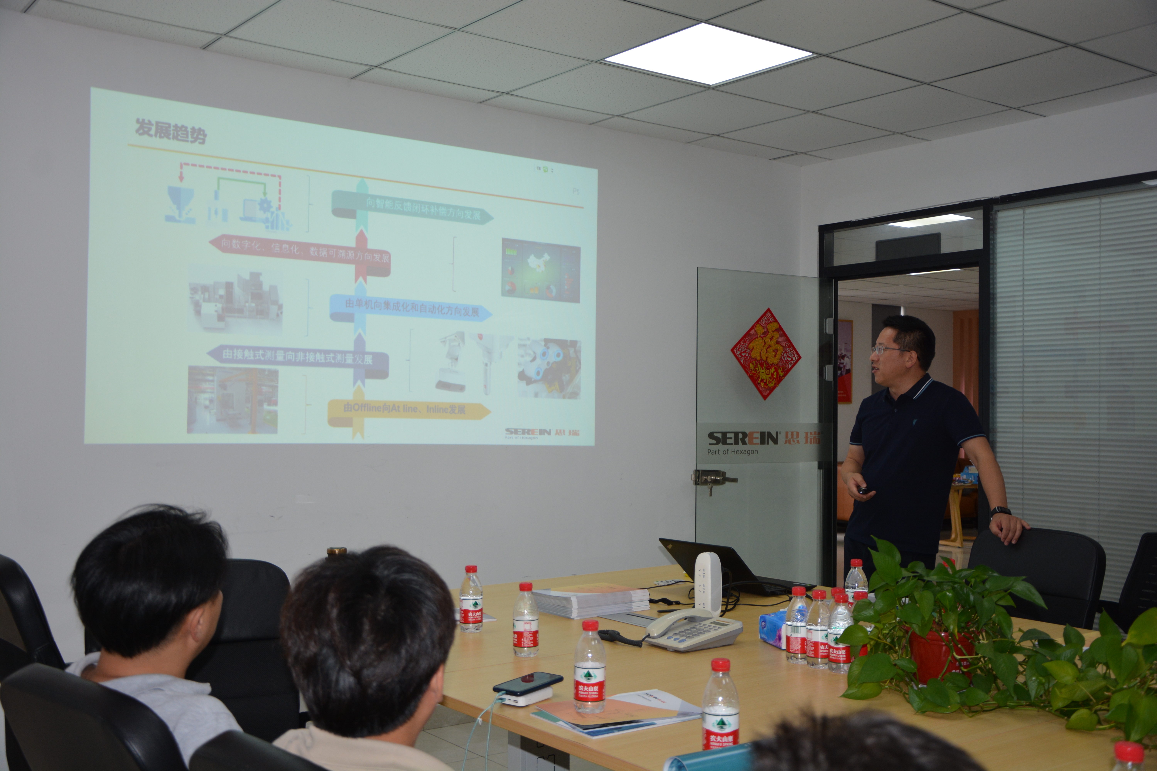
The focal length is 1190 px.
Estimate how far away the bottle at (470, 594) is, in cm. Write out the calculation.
Endpoints: (471, 565), (470, 632)
True size ≈ 18.2 cm
Size in the image = √((471 - 470)² + (632 - 565)²) = 67 px
Depth = focal length · true size / size in the image = 1190 · 18.2 / 67 = 323.3 cm
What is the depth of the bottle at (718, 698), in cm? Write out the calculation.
Endpoints: (720, 657), (720, 748)
True size ≈ 15.6 cm
Size in the image = 748 - 657 = 91 px
Depth = focal length · true size / size in the image = 1190 · 15.6 / 91 = 204.0 cm
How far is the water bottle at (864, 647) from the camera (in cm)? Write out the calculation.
Endpoints: (860, 590), (866, 655)
True size ≈ 15.4 cm
Size in the image = √((866 - 860)² + (655 - 590)²) = 65 px
Depth = focal length · true size / size in the image = 1190 · 15.4 / 65 = 281.9 cm
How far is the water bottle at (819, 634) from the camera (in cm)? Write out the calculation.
Endpoints: (818, 589), (816, 668)
True size ≈ 19.1 cm
Size in the image = √((818 - 816)² + (668 - 589)²) = 79 px
Depth = focal length · true size / size in the image = 1190 · 19.1 / 79 = 287.7 cm
